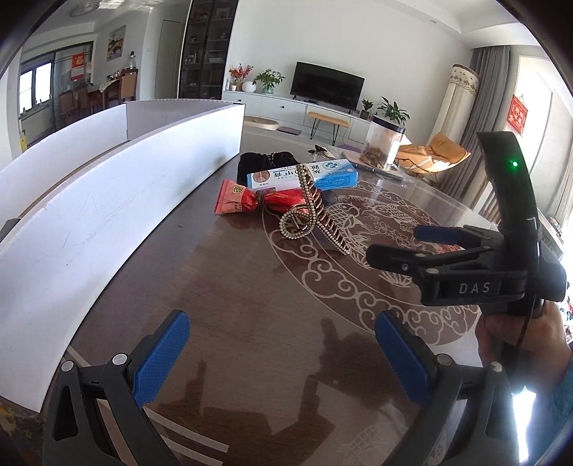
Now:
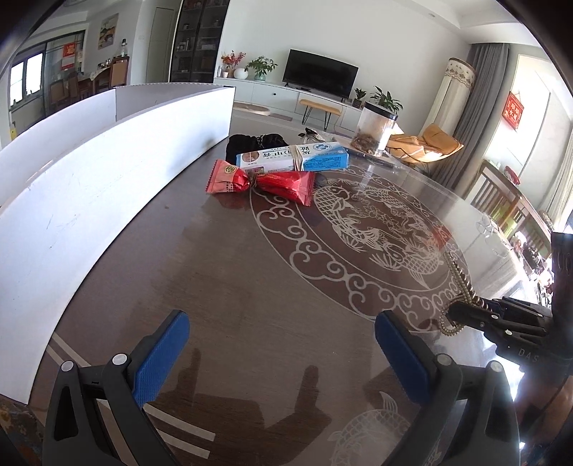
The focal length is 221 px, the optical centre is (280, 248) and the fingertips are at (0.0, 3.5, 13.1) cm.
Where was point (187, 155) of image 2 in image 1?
[198, 174]
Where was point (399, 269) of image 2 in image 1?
[408, 285]
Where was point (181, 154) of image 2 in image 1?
[192, 173]
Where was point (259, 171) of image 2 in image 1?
[270, 191]
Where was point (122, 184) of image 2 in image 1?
[135, 205]
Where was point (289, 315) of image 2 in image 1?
[300, 333]
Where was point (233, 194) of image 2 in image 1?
[242, 214]
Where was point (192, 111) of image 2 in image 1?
[203, 129]
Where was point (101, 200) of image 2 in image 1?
[116, 219]
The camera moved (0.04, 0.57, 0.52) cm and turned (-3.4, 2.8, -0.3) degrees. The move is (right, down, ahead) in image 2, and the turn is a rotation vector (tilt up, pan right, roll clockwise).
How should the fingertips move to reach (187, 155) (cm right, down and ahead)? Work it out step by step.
Same point in image 1: (198, 174)
Lens distortion: too large to triangulate
Depth by eye ≈ 25.8 cm
Right of the camera ≈ -12.4 cm
Down from the camera ≈ -12.4 cm
From the fingertips = (right, down, depth) − fingertips = (-12.4, -12.4, 25.8) − (0.0, 3.5, 13.1) = (-12.4, -15.9, 12.7) cm
Between the fingers? no
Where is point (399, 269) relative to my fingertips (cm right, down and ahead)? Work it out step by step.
Same point in image 1: (408, 285)
Lens distortion: too large to triangulate
Depth by eye ≈ 22.5 cm
Right of the camera ≈ 13.5 cm
Down from the camera ≈ 2.3 cm
From the fingertips = (right, down, depth) − fingertips = (13.5, 2.3, 22.5) − (0.0, 3.5, 13.1) = (13.5, -1.2, 9.4) cm
Between the fingers? no
